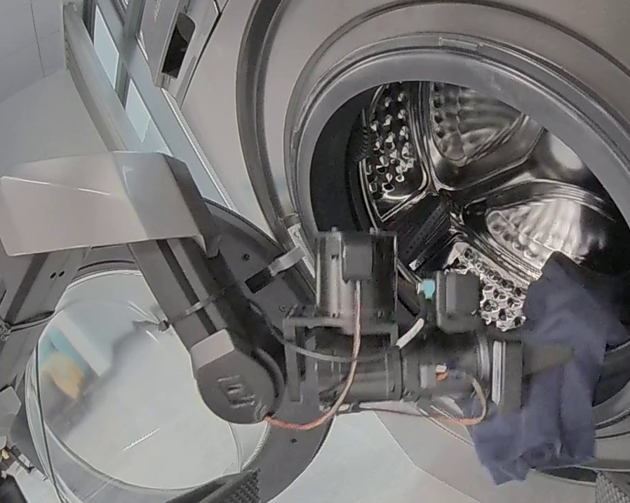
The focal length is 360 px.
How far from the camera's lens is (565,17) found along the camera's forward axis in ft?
0.33

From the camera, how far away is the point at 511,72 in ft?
0.42

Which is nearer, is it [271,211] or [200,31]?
[200,31]

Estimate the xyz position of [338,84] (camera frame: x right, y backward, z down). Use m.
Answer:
(0.011, -0.216, -0.102)

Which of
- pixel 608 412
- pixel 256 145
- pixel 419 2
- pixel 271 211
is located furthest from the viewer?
pixel 271 211

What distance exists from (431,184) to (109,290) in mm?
481

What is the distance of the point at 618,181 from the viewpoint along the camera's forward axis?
0.11 m

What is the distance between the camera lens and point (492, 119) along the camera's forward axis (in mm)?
443

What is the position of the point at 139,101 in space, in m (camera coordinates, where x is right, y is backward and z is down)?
(-1.338, -2.637, -1.110)

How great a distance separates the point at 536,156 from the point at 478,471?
437 millimetres

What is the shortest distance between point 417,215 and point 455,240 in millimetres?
84

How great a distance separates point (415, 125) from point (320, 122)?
34.1cm

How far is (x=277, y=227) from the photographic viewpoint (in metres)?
0.41

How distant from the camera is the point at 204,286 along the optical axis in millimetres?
241

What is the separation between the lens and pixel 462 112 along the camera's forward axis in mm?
481

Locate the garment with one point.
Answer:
(550, 385)

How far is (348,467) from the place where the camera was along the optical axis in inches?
28.65

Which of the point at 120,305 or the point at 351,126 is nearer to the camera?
the point at 351,126
